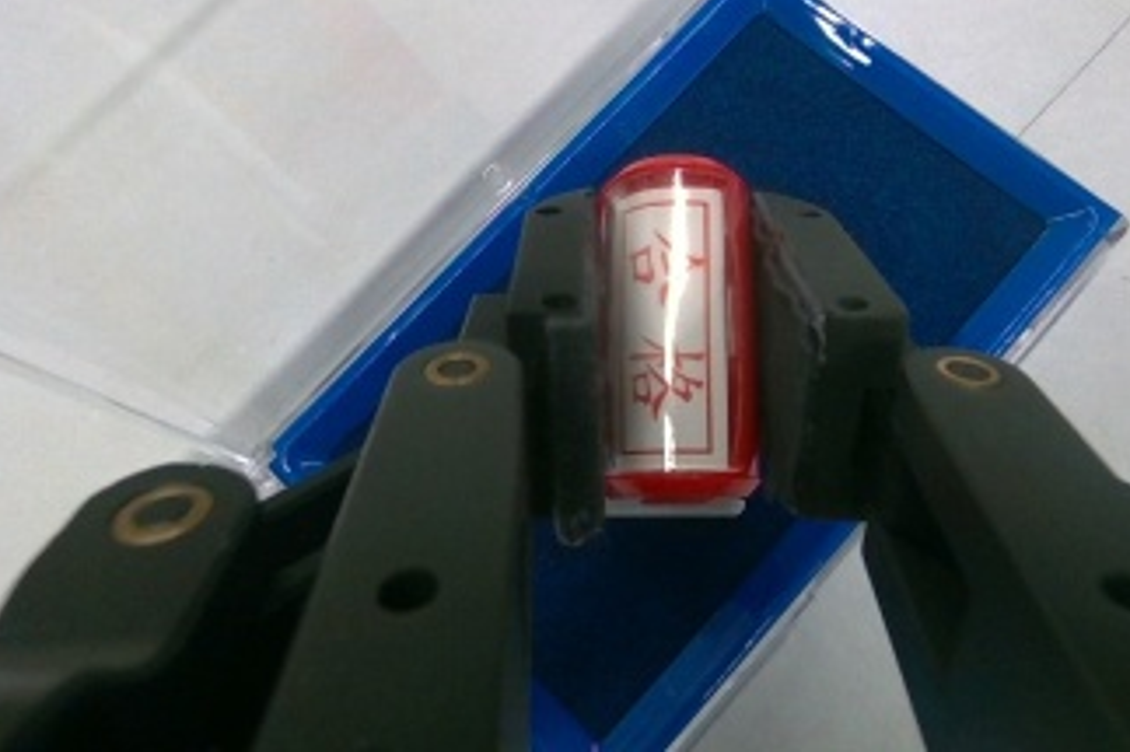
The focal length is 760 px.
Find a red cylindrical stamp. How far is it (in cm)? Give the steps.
Position in the image: (673, 201)
Opposite edges: (672, 155), (682, 501)
Apparent span = √((682 − 672)² + (501 − 155)²) = 346 px
Real span ≈ 4.8 cm
Distance from the camera = focal length × real span / apparent span = 760 × 4.8 / 346 = 10.5 cm
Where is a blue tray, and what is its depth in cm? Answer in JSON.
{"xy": [771, 92], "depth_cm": 14.2}
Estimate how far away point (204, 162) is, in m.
0.165
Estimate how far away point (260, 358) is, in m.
0.153
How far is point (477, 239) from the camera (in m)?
0.137
